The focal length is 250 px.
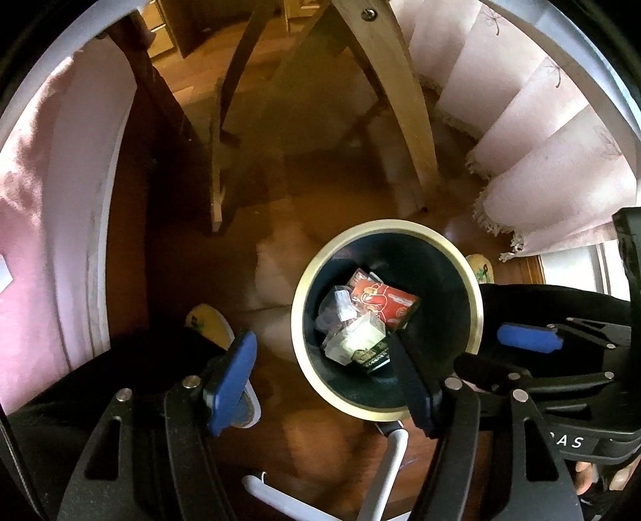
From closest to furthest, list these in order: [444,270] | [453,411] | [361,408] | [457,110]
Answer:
[453,411], [361,408], [444,270], [457,110]

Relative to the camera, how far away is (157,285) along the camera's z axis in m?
0.503

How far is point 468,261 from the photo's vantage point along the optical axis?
1.636ft

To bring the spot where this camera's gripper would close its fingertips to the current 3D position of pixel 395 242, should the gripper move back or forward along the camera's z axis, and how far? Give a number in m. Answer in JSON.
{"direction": "forward", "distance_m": 0.193}

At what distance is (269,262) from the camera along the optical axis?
1.712ft

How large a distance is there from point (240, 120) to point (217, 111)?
0.165 metres

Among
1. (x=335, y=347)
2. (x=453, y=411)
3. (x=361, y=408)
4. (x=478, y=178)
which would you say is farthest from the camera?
(x=478, y=178)

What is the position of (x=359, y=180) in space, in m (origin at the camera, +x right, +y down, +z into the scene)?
(0.098, -0.218, 0.562)

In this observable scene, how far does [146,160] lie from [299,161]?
14.38 inches

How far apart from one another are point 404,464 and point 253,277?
0.585 m

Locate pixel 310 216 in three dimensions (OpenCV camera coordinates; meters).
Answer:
(-0.020, -0.121, 0.542)

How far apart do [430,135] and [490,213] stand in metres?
0.293

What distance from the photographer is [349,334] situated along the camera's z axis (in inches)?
14.62

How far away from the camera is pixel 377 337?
0.369 m

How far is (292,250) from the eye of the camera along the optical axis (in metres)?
0.527

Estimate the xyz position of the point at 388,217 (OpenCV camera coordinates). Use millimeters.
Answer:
(160, -124, 547)

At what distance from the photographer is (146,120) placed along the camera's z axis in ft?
1.177

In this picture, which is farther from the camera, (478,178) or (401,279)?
(478,178)

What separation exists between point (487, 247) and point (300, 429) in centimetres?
63.5

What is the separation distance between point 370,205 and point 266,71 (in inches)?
24.36

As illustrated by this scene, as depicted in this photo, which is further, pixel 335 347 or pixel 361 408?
pixel 335 347

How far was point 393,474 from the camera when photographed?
1.155 ft

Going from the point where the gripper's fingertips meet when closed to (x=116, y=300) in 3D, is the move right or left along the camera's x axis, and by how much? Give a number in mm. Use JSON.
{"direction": "left", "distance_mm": 291}

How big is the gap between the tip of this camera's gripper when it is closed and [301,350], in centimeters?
13.3

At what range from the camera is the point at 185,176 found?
0.552 m

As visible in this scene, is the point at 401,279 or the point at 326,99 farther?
the point at 326,99

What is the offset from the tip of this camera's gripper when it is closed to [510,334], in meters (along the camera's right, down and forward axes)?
(0.150, 0.014, 0.015)
